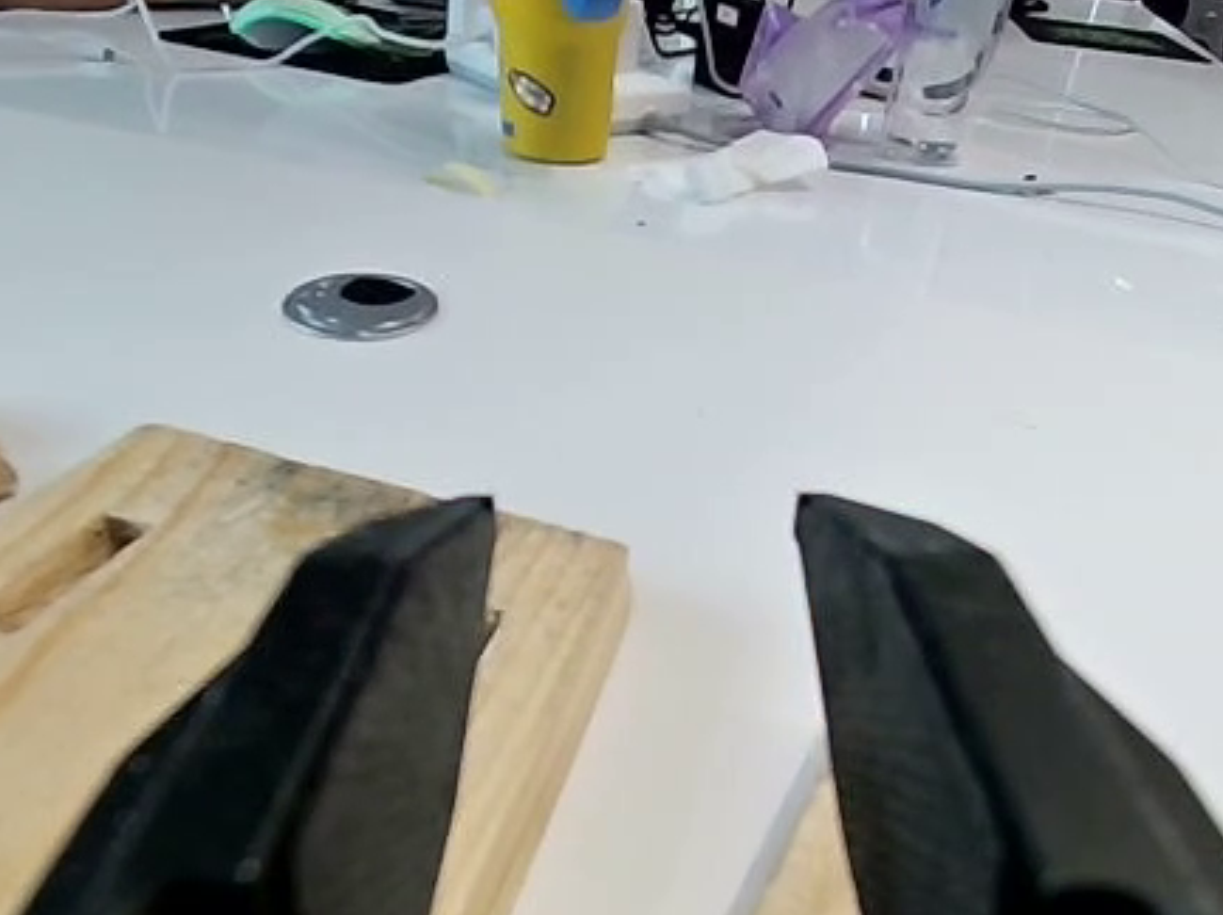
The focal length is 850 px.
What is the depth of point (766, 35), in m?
0.59
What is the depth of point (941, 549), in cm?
7.6
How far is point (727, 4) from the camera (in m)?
0.72
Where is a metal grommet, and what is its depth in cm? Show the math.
Location: (360, 309)
Edges: (283, 307), (436, 307)
Size in the image = 436 - 283 = 153 px
Actual size: about 5.9 cm
Depth = focal length * actual size / size in the image = 850 * 5.9 / 153 = 32.8 cm
